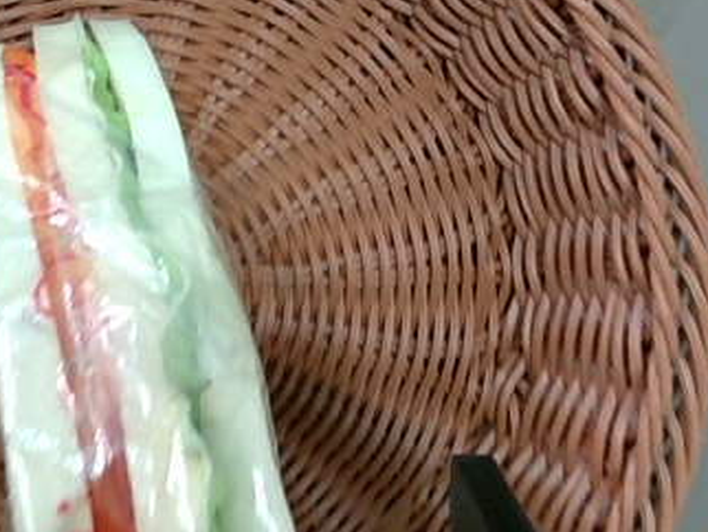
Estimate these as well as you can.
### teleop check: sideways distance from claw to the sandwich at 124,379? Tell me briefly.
Probably 1.2 cm left.

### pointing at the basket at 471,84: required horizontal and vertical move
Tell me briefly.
Just 7.2 cm right and 6.0 cm up.

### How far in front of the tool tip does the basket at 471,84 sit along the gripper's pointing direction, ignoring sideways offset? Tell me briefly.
Something like 8.6 cm.

